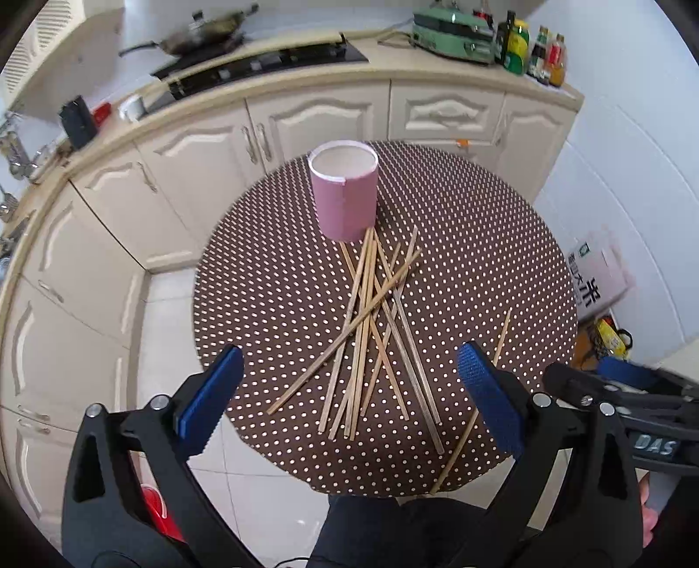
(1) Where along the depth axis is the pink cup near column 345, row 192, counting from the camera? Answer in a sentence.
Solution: The photo places the pink cup near column 345, row 192 at a depth of 29.0 cm.
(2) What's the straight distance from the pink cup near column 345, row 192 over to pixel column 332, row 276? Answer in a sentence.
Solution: The distance of the pink cup near column 345, row 192 from pixel column 332, row 276 is about 10.0 cm.
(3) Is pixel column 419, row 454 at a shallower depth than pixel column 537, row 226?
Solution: yes
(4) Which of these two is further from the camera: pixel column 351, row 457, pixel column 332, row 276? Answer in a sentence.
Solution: From the camera's viewpoint, the farther of pixel column 351, row 457 and pixel column 332, row 276 is pixel column 332, row 276.
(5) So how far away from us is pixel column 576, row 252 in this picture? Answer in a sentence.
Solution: The z-distance from the camera to pixel column 576, row 252 is 72.8 cm.
